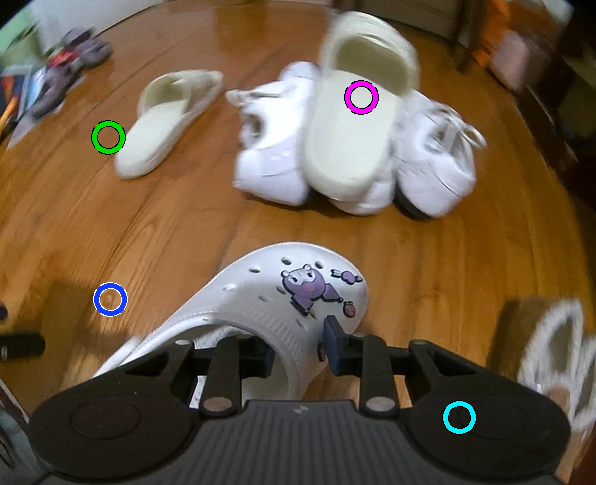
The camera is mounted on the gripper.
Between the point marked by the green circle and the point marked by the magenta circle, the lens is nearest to the point marked by the magenta circle.
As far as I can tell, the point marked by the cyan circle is 4.7 centimeters from the camera.
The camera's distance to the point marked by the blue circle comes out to 25.6 centimeters.
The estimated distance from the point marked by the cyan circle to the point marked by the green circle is 56.8 centimeters.
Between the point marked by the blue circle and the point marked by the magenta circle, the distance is 34.3 centimeters.
